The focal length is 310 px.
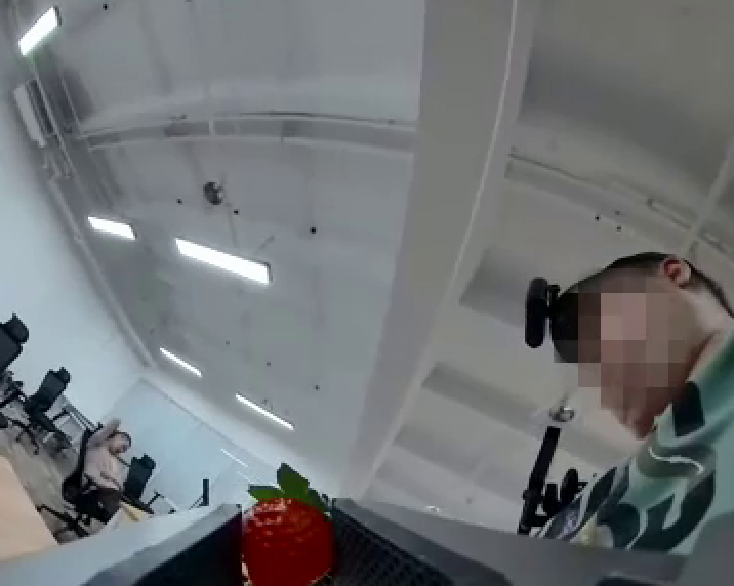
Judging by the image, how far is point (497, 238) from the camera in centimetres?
249.2

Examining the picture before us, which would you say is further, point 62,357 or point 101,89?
point 62,357

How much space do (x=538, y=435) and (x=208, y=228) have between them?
4.956 meters

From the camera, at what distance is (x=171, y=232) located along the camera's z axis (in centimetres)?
421.8

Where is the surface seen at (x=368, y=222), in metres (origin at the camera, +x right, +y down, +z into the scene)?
(0.020, -0.650, 2.912)

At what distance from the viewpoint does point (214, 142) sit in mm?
2932

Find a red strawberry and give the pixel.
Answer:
[288, 556]

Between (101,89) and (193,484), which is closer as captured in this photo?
(101,89)

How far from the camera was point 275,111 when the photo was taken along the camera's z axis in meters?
2.358

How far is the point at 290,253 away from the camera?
3.541 m

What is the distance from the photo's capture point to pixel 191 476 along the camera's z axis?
14.463 feet

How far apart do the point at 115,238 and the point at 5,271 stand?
2.020 m

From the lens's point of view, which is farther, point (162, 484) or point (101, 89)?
point (162, 484)

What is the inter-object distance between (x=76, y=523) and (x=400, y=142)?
426.4 centimetres

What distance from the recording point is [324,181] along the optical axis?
2822mm

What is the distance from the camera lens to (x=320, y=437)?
18.979 feet

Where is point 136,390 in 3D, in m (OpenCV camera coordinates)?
(-5.005, 2.059, 5.307)

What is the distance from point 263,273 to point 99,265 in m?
4.115
